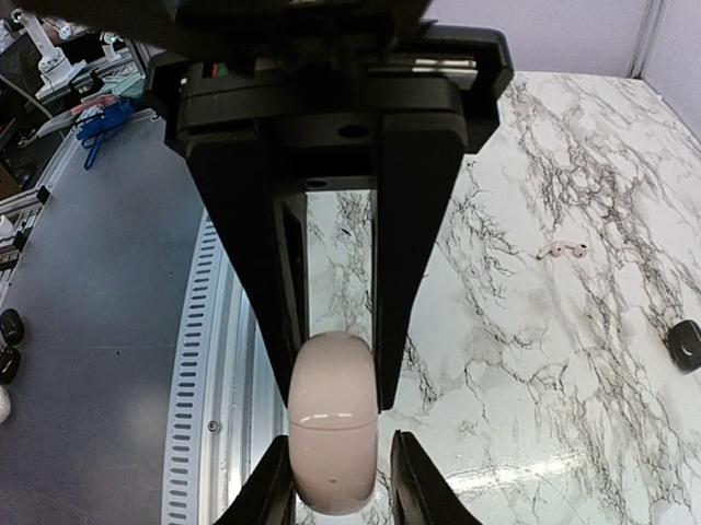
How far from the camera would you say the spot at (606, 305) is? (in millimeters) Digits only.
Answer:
319
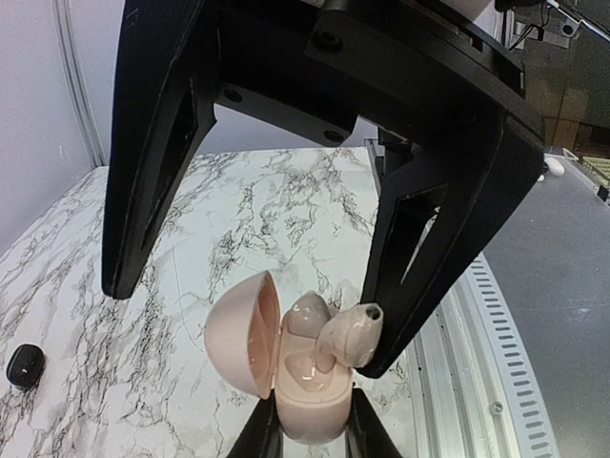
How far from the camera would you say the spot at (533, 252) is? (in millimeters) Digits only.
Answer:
372
